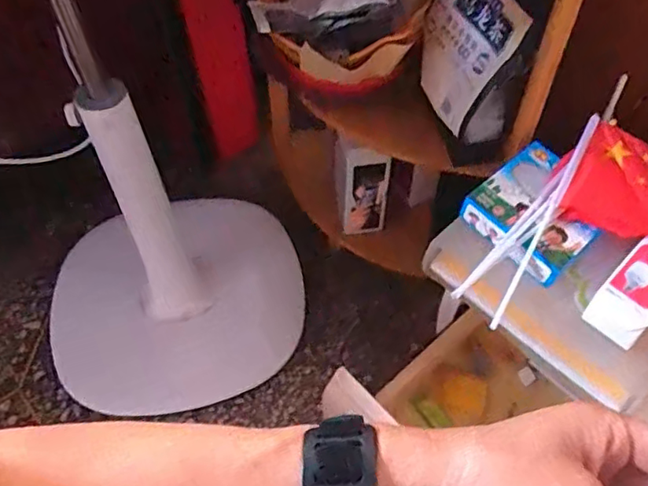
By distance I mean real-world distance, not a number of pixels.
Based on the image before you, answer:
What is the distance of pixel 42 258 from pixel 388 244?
726mm

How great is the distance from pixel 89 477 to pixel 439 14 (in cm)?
64.3

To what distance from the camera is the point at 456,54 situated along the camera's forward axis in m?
0.704

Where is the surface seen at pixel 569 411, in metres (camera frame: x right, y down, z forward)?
(0.126, 0.086, 0.286)

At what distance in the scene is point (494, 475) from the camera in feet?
0.852

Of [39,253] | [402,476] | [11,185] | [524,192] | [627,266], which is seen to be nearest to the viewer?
[402,476]

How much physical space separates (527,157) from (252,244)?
0.558 meters

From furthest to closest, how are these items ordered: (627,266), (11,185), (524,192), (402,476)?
(11,185) > (524,192) > (627,266) > (402,476)

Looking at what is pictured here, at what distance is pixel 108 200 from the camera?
1.189 meters

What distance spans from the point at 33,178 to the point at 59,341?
1.030 ft

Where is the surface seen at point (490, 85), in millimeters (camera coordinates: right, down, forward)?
(188, -178, 639)

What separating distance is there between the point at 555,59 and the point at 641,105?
255 mm

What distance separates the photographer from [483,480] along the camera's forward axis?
0.261 meters

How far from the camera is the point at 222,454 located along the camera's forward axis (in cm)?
28.2

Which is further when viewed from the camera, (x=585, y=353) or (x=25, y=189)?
(x=25, y=189)

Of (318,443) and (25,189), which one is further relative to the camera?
(25,189)

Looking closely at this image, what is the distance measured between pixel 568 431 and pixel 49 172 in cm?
105.4

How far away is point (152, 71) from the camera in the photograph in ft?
3.728

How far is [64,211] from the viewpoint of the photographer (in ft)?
3.883

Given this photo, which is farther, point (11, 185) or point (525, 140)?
point (11, 185)

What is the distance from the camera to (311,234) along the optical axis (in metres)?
1.135

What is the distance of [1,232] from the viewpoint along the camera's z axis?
1196mm

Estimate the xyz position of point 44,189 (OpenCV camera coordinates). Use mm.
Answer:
(-526, -102, 1135)
